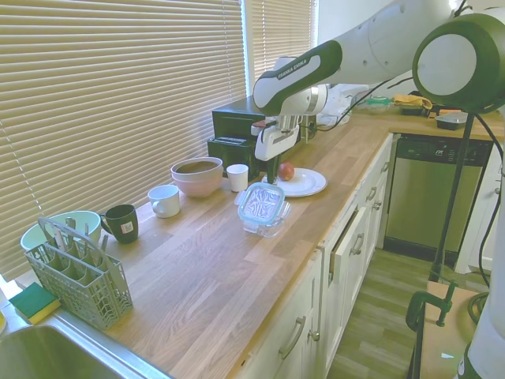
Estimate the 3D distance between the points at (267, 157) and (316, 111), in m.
0.170
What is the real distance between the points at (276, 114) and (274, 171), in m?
0.238
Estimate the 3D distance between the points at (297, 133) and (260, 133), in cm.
17.7
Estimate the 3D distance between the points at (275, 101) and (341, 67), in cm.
16.4
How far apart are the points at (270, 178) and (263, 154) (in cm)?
13.9
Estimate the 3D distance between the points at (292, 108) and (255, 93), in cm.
9.0
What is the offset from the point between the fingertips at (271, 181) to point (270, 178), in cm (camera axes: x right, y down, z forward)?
-0.5, -0.7, -1.2
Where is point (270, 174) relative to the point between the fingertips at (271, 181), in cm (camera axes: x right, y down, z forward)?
-0.6, -1.8, -1.9
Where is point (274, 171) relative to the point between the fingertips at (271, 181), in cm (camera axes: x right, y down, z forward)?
0.5, -2.7, -3.3
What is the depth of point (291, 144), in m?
0.934
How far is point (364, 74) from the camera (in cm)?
53.5
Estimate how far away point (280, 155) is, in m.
0.910
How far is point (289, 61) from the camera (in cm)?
75.8
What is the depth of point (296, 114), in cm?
72.9
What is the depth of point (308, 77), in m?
0.580
